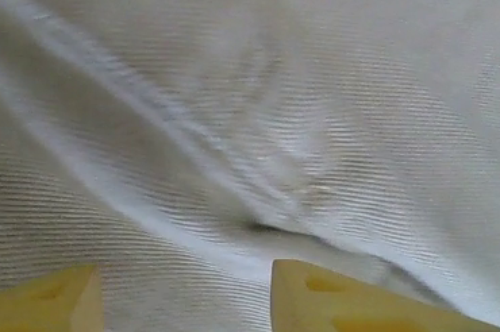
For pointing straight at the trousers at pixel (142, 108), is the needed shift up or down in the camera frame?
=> up
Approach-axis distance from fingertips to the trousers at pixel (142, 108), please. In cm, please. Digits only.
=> 4.7
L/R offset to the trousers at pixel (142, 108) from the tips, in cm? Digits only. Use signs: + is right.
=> -1.0
